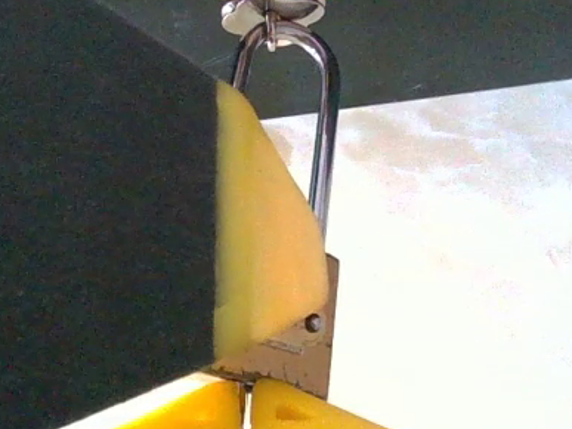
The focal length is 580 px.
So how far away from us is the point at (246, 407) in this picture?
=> The point at (246, 407) is at a depth of 8.3cm.
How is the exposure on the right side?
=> The right side is very bright and looks overexposed in places.
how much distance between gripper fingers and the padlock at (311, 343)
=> The gap between the jaw tips and the padlock at (311, 343) is about 1.5cm.
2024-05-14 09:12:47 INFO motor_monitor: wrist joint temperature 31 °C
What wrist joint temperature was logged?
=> 31 °C
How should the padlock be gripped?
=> Grip it firmly by its solid body, keeping clear of whatever its shackle hangs from.
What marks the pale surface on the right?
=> Faint, blotchy brownish patches
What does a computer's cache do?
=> It keeps frequently used data close at hand so it can be accessed faster.
